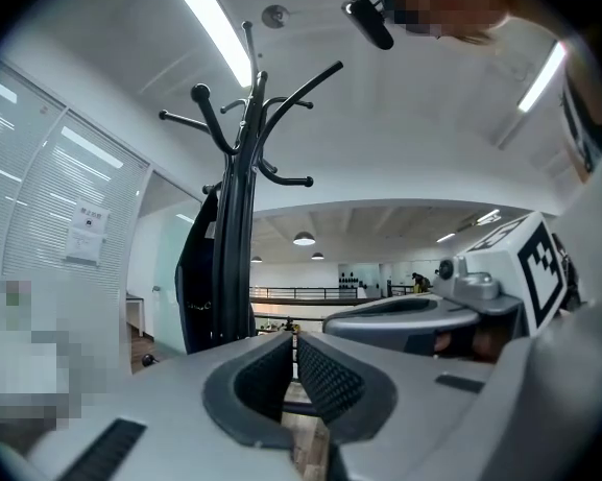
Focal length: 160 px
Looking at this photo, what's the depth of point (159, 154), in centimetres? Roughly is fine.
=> Approximately 134 centimetres.
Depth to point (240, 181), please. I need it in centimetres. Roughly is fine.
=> Maybe 22 centimetres.
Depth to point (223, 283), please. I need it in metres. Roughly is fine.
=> Close to 0.18 metres.
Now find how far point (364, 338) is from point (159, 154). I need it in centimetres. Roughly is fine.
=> 239 centimetres
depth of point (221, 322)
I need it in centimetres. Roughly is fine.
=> I'd estimate 17 centimetres.
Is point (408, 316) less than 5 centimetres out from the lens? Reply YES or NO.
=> NO
